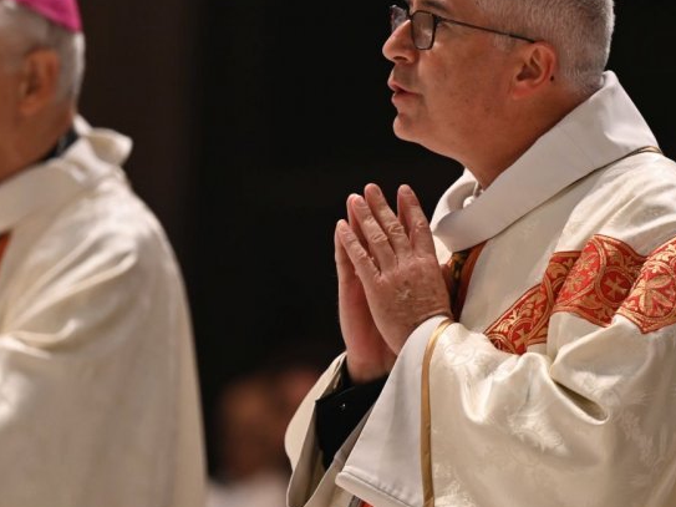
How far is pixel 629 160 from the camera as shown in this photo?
7.70 meters

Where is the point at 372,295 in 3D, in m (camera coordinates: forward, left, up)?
(7.51, -0.06, -0.07)

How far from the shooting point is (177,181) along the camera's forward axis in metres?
24.6

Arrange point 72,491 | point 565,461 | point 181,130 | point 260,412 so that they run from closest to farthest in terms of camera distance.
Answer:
point 565,461 < point 72,491 < point 260,412 < point 181,130

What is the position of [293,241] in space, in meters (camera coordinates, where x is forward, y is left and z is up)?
(24.58, 0.24, 0.07)

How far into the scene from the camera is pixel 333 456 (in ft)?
25.1

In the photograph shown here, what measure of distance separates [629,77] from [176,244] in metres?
3.14

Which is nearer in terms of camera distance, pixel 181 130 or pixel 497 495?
pixel 497 495

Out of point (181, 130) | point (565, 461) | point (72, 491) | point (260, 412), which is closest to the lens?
point (565, 461)

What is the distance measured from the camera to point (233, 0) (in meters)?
25.0

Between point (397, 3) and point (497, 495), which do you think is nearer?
point (497, 495)

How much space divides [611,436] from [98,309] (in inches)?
116

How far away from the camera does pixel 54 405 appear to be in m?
9.61

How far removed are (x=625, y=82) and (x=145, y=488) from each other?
43.0 feet

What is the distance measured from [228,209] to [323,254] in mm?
623

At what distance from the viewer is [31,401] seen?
9.59 meters

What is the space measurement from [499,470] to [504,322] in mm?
508

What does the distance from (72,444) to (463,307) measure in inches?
81.1

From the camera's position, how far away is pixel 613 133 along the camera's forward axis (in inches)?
305

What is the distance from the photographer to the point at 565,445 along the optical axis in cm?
701

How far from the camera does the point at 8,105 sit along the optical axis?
33.6 ft

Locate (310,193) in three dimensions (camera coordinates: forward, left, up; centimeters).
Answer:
(2445, 15, 32)
